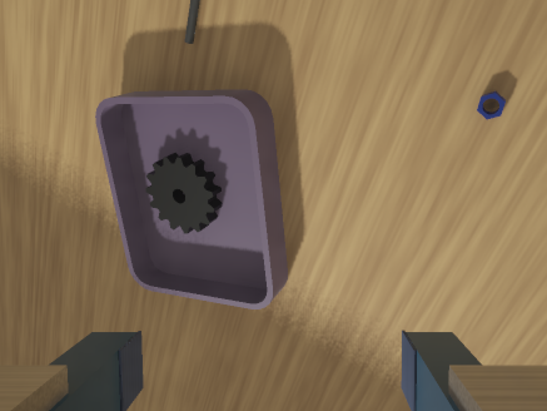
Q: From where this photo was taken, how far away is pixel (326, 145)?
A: around 24.3 cm
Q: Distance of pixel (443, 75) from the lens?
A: around 20.8 cm
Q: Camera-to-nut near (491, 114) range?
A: around 20.0 cm
